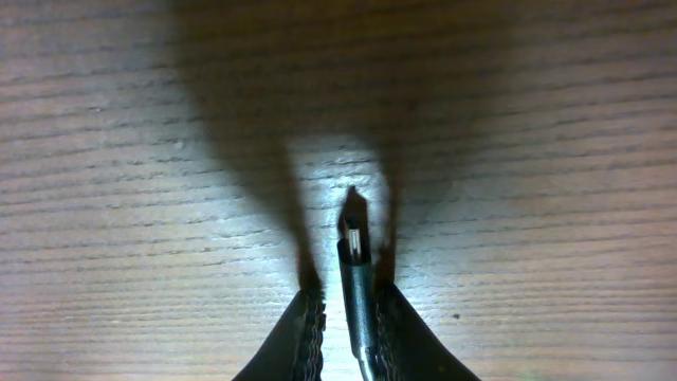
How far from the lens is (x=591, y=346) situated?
0.365 ft

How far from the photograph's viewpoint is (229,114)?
60 millimetres

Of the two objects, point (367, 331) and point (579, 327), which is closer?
point (367, 331)

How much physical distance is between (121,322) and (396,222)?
9.0 centimetres

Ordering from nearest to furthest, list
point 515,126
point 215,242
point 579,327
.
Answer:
1. point 515,126
2. point 215,242
3. point 579,327

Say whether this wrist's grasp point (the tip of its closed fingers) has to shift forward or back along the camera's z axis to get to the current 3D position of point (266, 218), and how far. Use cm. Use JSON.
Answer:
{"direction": "back", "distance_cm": 1.9}

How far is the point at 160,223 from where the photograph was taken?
7.7 cm

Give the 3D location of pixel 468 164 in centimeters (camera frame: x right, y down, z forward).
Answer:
(2.6, -0.5, 6.6)

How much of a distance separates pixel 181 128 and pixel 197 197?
1.6 centimetres

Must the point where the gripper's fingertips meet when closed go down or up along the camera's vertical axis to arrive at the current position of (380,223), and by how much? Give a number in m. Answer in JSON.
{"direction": "up", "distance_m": 0.027}

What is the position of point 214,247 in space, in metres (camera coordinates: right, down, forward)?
(-0.029, 0.014, 0.082)

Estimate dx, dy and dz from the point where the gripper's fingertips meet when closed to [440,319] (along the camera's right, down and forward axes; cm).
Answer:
(3.1, 0.4, 0.7)

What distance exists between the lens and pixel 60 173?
6.8 centimetres

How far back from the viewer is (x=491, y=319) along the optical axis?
101 mm

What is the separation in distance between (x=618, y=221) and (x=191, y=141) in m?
0.092

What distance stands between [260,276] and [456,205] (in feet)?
0.169

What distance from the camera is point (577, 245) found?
0.081 meters

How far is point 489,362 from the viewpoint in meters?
0.119

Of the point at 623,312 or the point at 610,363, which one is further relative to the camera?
the point at 610,363

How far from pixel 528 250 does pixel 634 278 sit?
1.32 inches

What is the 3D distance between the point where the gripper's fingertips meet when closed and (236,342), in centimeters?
3.9

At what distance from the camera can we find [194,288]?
9.3 cm

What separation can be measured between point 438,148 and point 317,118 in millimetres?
23

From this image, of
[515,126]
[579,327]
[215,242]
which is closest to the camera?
[515,126]

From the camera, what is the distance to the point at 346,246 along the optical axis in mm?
79

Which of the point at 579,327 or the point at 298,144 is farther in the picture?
the point at 579,327

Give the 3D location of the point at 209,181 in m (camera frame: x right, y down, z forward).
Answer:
(-0.025, -0.001, 0.069)
